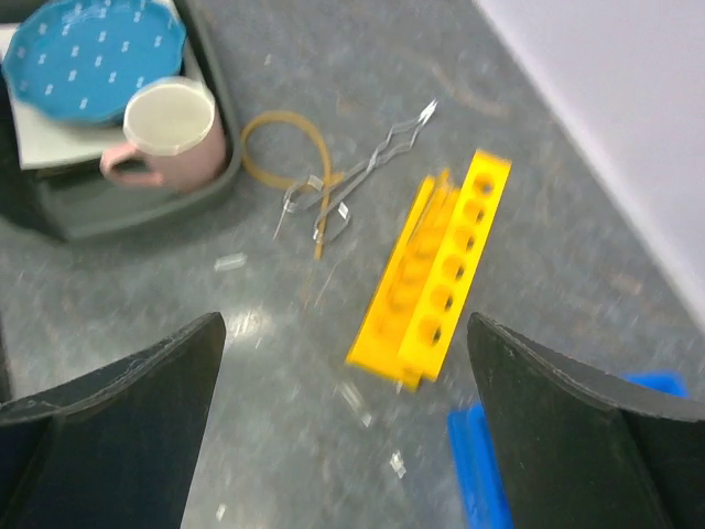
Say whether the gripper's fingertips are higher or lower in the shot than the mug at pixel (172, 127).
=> Lower
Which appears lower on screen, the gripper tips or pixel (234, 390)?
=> Pixel (234, 390)
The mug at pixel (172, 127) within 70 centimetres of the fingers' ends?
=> Yes
